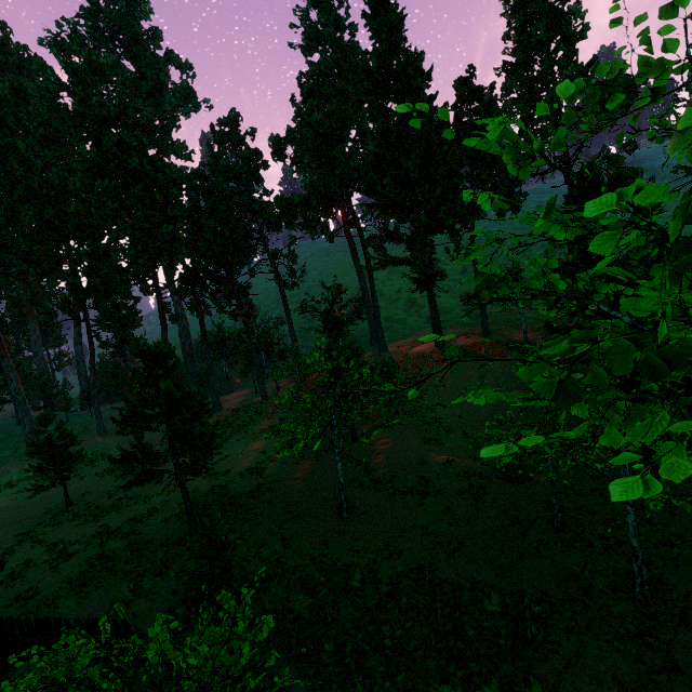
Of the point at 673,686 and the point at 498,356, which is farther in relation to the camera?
the point at 498,356

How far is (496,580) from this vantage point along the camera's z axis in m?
11.4

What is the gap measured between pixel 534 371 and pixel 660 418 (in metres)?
0.87

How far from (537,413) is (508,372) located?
134 inches

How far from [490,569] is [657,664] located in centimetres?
445

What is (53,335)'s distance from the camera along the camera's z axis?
219 ft

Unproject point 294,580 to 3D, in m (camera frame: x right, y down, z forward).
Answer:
(-1.81, 8.27, 12.23)

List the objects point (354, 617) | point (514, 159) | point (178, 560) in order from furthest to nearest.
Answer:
1. point (178, 560)
2. point (354, 617)
3. point (514, 159)

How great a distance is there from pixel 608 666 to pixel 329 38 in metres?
55.1

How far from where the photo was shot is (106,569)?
14.5 meters

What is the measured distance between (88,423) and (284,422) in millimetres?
23758

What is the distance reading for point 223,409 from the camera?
125 ft

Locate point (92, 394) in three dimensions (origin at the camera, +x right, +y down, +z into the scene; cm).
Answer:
(-2505, 475, 3419)

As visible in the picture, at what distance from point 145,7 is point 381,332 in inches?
2255

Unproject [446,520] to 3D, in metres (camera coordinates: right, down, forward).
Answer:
(4.32, 7.54, 14.95)

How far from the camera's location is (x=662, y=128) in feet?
23.1

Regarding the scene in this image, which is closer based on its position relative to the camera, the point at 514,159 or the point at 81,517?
the point at 514,159

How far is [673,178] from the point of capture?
3108 inches

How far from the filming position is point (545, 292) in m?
8.29

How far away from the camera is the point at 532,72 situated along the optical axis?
30.2 meters

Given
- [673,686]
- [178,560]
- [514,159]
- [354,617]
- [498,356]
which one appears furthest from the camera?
[498,356]

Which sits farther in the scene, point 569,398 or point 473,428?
point 473,428

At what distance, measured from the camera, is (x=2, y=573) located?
15797 millimetres
